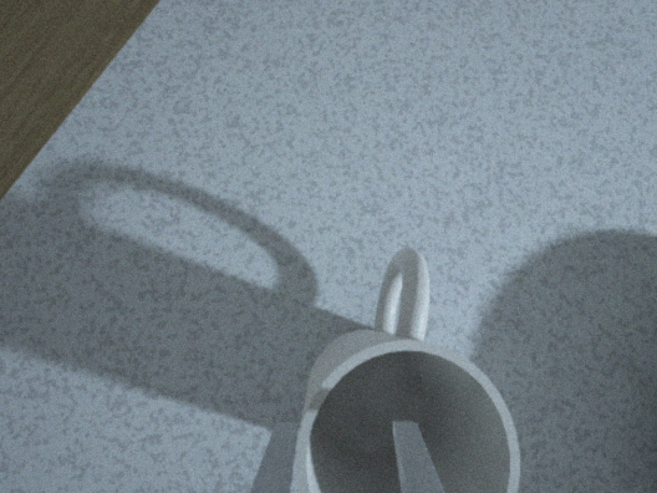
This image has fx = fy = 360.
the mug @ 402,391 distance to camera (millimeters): 192
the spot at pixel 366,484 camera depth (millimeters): 149
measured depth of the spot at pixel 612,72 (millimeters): 237
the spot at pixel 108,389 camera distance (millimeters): 193
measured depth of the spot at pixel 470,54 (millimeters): 237
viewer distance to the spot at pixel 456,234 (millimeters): 213
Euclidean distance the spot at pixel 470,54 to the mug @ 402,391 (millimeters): 218
